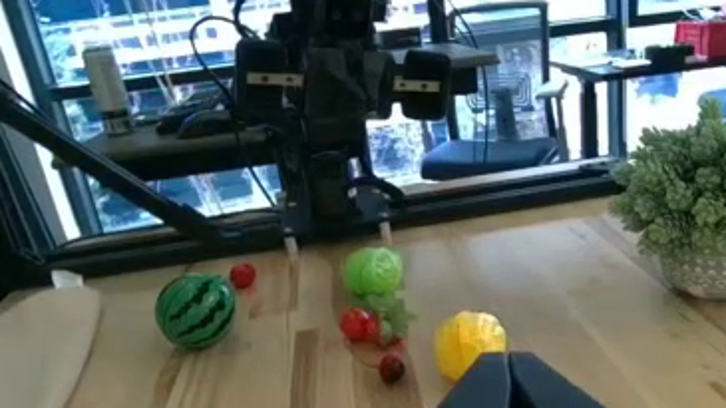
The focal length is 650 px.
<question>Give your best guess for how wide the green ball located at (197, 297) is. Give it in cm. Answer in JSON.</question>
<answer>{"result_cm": 6}</answer>
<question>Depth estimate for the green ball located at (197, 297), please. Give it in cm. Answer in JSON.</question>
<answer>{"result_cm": 51}</answer>
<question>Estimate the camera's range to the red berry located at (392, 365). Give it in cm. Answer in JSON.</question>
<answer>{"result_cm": 45}</answer>
